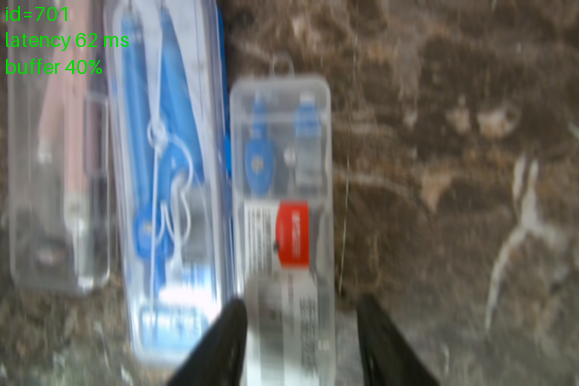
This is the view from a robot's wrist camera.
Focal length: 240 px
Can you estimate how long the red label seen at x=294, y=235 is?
around 0.023 m
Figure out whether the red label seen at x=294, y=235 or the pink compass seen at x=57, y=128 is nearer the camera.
Closer: the red label
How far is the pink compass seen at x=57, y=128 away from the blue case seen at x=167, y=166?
Around 0.063 m, point to point.
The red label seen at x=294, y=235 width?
About 0.013 m.
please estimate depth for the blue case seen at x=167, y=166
0.103 m from the camera.
